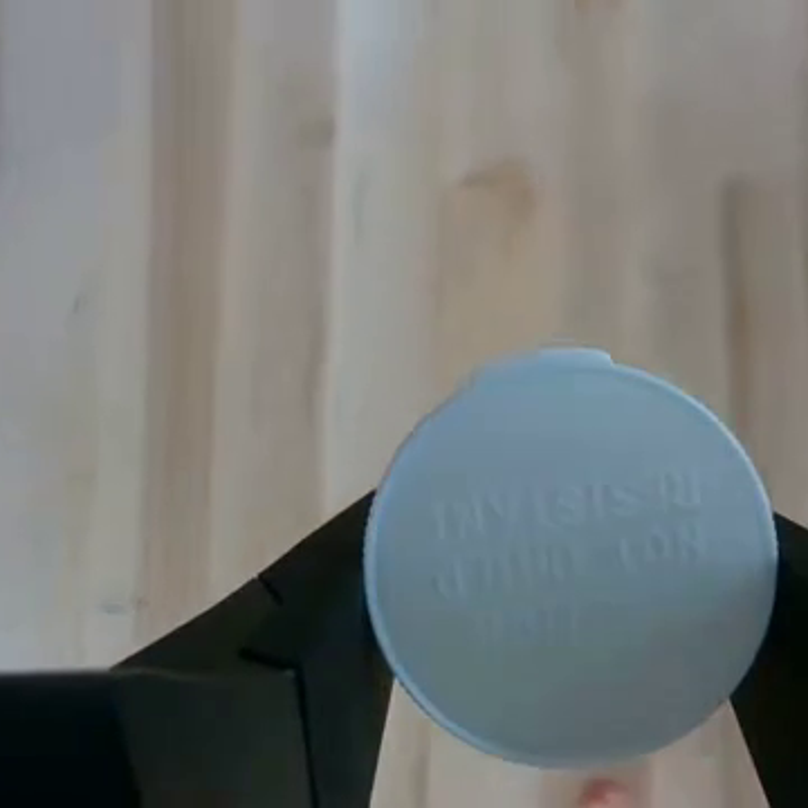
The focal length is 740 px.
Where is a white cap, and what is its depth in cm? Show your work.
Pixel: (571, 548)
Edges: (478, 748), (661, 382)
Size in the image = √((661 - 478)² + (748 - 382)²) = 409 px
Actual size ≈ 4.5 cm
Depth = focal length × actual size / size in the image = 740 × 4.5 / 409 = 8.1 cm
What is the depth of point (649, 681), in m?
0.080
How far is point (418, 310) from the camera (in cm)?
31.3
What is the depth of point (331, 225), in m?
0.312
